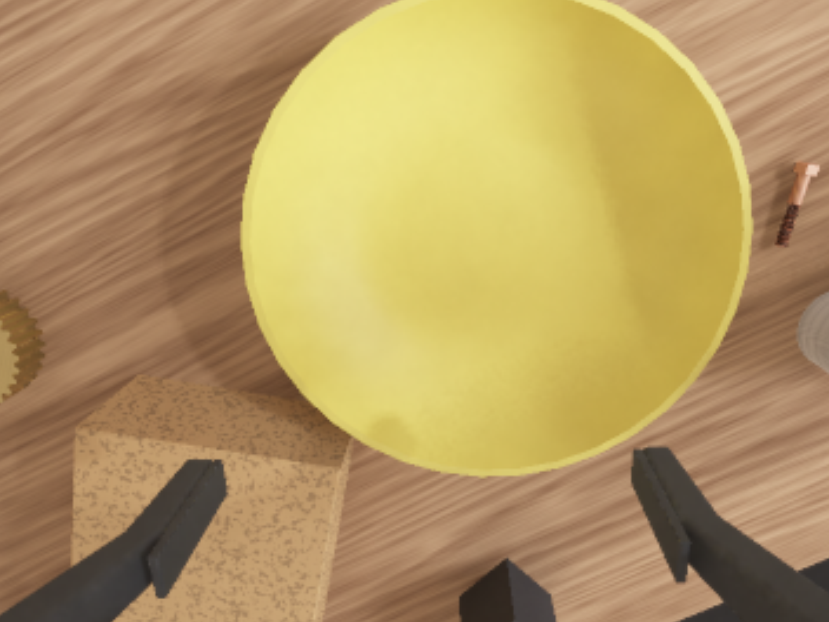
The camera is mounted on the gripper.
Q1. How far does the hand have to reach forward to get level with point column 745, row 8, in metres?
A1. 0.095 metres in the pointing direction.

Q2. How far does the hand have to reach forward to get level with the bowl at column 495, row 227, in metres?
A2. 0.087 metres in the pointing direction.

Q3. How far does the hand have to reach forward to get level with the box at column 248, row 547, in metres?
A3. 0.046 metres in the pointing direction.

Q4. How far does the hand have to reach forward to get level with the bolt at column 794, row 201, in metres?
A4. 0.087 metres in the pointing direction.

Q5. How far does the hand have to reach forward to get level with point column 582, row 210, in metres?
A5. 0.087 metres in the pointing direction.

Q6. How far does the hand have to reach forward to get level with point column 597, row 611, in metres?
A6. 0.086 metres in the pointing direction.

